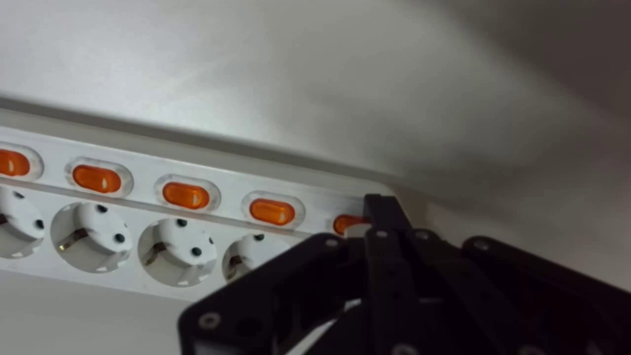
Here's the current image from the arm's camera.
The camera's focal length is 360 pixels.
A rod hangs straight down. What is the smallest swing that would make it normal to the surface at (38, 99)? 0 deg
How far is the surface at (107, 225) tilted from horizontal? 0 deg
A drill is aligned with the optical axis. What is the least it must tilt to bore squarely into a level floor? 19 deg
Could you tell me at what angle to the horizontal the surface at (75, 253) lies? 71 deg
